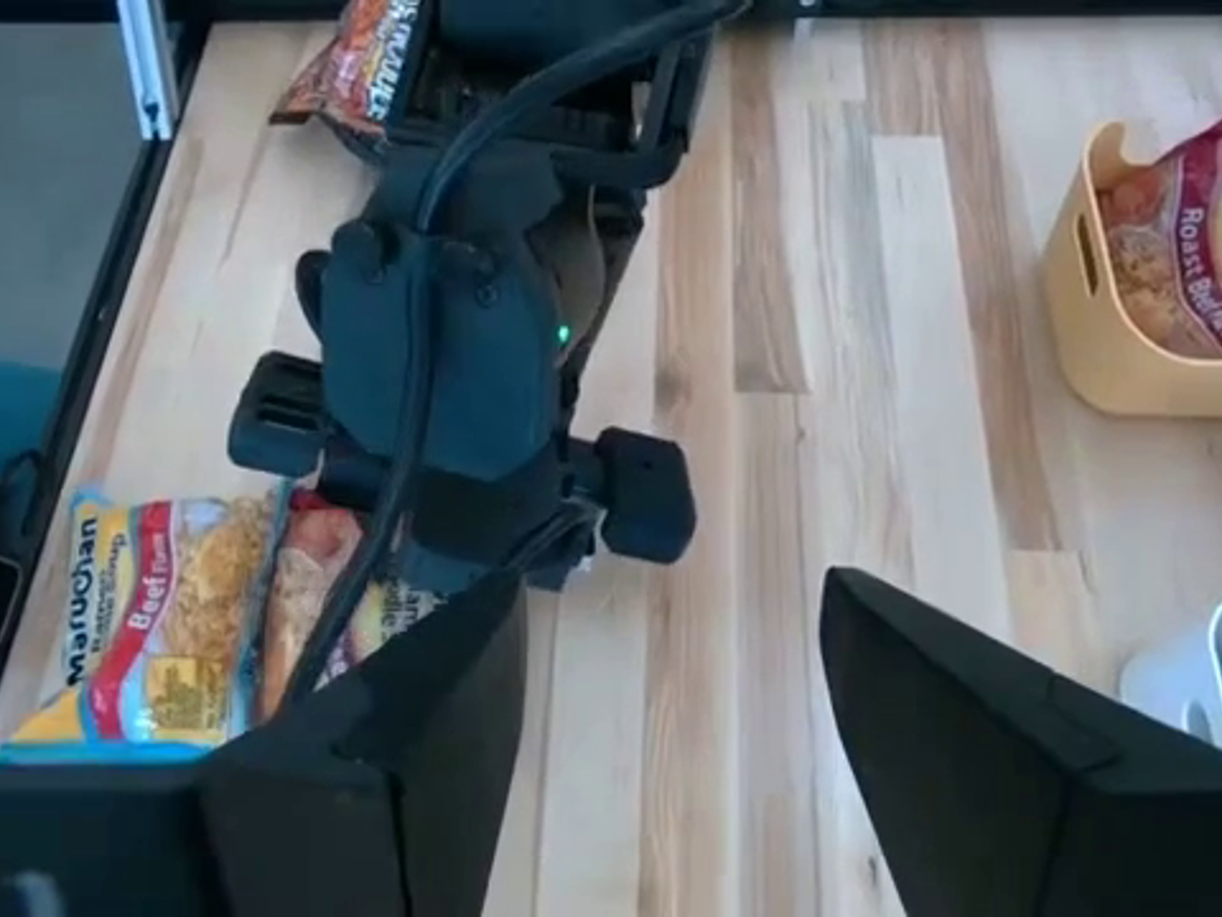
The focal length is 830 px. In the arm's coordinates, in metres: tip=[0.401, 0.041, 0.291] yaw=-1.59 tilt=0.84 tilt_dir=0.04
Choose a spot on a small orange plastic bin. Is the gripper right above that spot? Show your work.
Small orange plastic bin: at (1131, 378)
Going straight down, the gripper lands at: (662, 804)
Error right in the image ~ 0.228 m
Error up in the image ~ 0.182 m
Image right, in the arm's axes = (cos(yaw), sin(yaw)) = (cos(-1.59), sin(-1.59)) = (-0.019, -1.000)
Image up, in the arm's axes = (-sin(yaw), cos(yaw)) = (1.000, -0.019)
Move = error right * image right + error up * image up = 0.228 * (-0.019, -1.000) + 0.182 * (1.000, -0.019) = (0.178, -0.231) m
New position = tip + move = (0.401, 0.041) + (0.178, -0.231) = (0.579, -0.190) m
Length of the move = sqrt(0.178**2 + (-0.231)**2) = 0.292 m
Lined up (within 0.02 m)? 0.292 >= 0.02, so no
